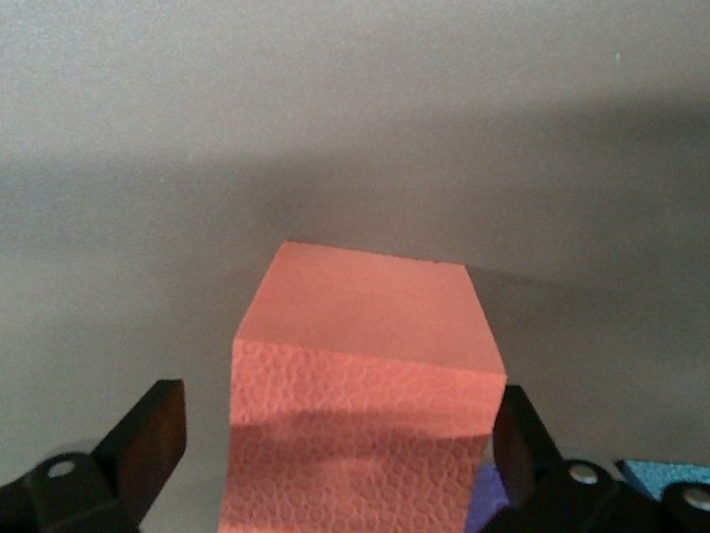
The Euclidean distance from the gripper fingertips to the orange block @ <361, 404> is 0.05 m.
